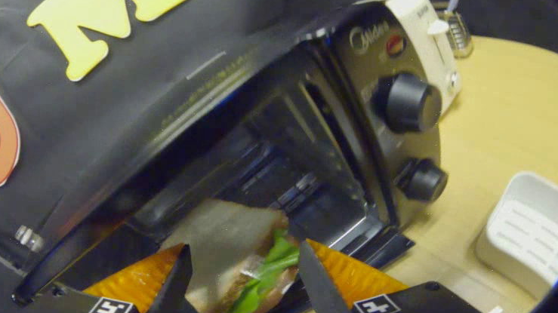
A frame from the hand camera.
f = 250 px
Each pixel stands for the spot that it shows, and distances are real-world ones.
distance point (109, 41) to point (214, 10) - 24.7 cm
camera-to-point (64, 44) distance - 31.9 cm
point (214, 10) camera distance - 43.5 cm
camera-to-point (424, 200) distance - 15.2 cm
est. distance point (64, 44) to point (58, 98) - 14.5 cm
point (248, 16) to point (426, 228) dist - 55.7 cm
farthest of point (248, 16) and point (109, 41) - point (248, 16)
